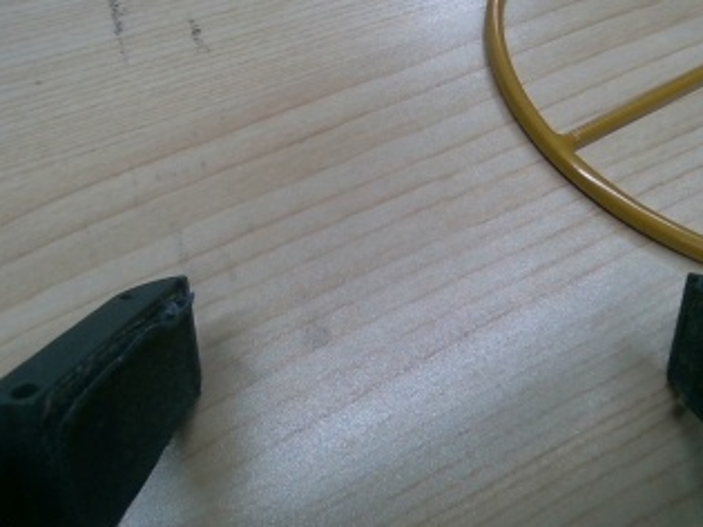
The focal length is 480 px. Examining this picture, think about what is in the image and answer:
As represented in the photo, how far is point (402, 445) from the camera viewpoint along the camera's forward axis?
0.122 m

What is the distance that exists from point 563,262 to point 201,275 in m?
0.107

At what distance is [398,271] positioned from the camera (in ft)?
0.468

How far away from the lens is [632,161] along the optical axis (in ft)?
0.508

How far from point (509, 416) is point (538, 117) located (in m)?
0.098

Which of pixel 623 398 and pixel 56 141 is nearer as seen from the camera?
pixel 623 398

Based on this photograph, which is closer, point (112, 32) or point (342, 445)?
point (342, 445)

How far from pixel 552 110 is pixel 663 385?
0.096 m

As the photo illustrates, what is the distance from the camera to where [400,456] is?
0.397ft

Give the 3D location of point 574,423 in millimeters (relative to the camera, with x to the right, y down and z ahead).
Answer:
(58, 41, 122)

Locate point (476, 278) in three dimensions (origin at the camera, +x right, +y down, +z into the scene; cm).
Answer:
(3.7, 0.4, 14.1)

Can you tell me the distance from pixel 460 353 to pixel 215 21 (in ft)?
0.511

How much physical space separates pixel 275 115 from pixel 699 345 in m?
0.140

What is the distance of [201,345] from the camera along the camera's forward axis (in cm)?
13.5

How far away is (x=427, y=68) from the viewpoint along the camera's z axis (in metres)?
0.175

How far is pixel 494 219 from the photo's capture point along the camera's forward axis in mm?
148

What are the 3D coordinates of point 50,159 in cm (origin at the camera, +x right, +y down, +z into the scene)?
(-9.9, -3.4, 16.4)

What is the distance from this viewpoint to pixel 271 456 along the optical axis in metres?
0.123

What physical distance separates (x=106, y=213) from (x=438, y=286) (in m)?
0.105

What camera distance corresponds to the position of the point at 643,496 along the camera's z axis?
4.45 inches
